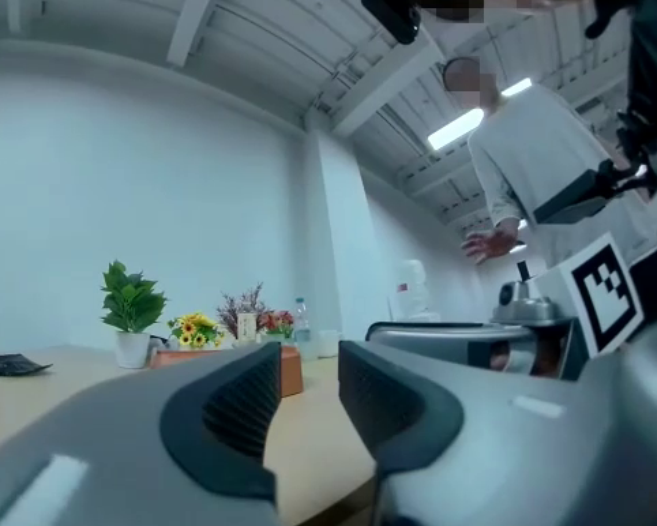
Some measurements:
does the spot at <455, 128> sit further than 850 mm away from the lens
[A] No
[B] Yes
B

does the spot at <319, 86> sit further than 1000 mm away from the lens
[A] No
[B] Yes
B

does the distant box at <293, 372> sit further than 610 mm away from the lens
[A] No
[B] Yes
A

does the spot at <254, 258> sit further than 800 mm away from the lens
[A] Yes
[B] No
A

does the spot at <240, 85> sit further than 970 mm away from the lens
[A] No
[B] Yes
B

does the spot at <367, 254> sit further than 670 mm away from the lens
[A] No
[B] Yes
B

